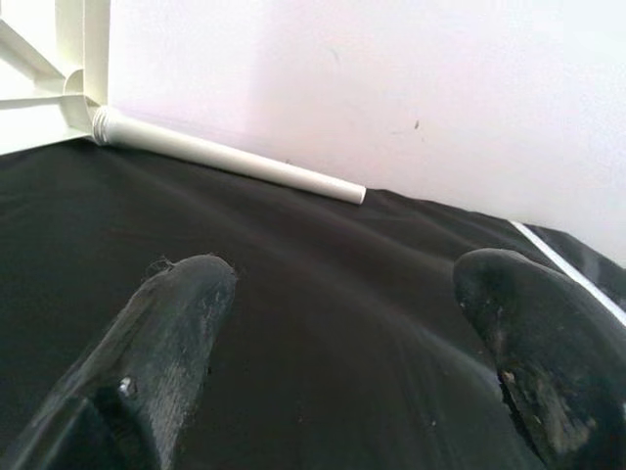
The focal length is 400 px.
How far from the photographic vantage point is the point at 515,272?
0.081 meters

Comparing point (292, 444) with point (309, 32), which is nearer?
point (292, 444)

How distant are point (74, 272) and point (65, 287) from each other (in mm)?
18

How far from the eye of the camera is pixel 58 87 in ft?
1.427

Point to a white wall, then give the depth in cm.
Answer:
[391, 78], 61.2 cm

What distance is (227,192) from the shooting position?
18.79 inches

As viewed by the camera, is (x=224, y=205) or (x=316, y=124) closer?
(x=224, y=205)

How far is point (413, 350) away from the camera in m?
0.285

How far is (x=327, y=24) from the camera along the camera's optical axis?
0.584 m

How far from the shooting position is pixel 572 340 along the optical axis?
0.211 ft

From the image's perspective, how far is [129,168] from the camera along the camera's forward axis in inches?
18.02

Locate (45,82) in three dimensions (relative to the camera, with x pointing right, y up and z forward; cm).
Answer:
(-28.2, 15.4, 41.5)

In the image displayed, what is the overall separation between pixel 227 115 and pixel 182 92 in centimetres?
7.7

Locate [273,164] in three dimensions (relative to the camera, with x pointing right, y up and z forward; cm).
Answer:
(-5.4, 8.8, 54.1)

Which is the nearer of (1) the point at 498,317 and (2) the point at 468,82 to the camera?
(1) the point at 498,317

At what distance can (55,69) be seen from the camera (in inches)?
16.65

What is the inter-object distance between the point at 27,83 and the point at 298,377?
1.295 ft

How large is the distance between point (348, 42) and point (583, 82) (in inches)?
14.61
